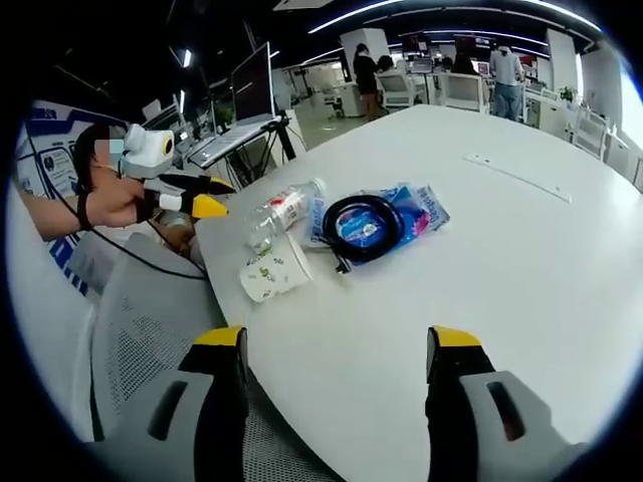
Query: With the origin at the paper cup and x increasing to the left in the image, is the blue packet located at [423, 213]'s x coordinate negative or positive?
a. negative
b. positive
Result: a.
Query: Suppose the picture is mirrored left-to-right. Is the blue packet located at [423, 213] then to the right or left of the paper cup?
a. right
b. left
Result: b.
